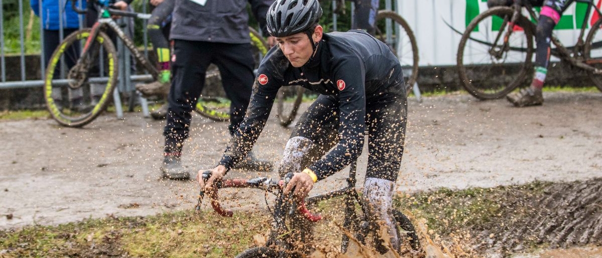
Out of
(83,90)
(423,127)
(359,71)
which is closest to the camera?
(359,71)

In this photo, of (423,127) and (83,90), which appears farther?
(83,90)

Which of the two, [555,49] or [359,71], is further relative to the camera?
[555,49]

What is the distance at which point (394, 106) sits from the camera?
14.1 feet

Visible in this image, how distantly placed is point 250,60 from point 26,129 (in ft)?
11.1

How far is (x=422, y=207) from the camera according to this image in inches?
214

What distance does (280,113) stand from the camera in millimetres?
8555

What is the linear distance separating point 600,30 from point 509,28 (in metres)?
1.34

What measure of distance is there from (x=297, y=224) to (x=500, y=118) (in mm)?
5246

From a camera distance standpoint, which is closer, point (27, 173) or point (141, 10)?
point (27, 173)

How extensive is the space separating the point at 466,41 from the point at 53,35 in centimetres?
523

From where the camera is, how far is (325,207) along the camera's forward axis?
211 inches

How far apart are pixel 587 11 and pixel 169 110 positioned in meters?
5.80

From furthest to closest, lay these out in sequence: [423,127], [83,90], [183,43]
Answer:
[83,90] > [423,127] > [183,43]

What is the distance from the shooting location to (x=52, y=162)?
6898 mm

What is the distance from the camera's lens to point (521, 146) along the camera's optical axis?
285 inches

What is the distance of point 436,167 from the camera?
21.3 ft

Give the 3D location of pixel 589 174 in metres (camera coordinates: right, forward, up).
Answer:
(2.40, 6.03, -0.38)

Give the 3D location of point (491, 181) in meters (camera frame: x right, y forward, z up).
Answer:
(1.57, 5.93, -0.43)

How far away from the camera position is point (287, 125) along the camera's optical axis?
8.50 metres

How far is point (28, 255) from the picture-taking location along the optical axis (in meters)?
4.47

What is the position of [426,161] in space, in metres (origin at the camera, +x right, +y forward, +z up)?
(1.17, 6.77, -0.30)

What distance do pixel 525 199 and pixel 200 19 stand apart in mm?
3131
